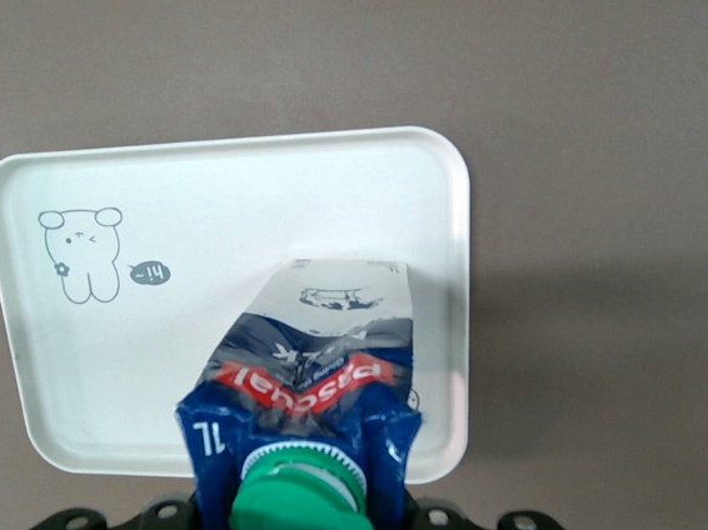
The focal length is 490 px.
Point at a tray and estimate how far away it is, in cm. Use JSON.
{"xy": [125, 371], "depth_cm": 33.1}
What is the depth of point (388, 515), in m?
0.11
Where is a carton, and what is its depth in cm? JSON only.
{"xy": [308, 423], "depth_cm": 11.3}
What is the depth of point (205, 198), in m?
0.30
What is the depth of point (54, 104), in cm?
30.5
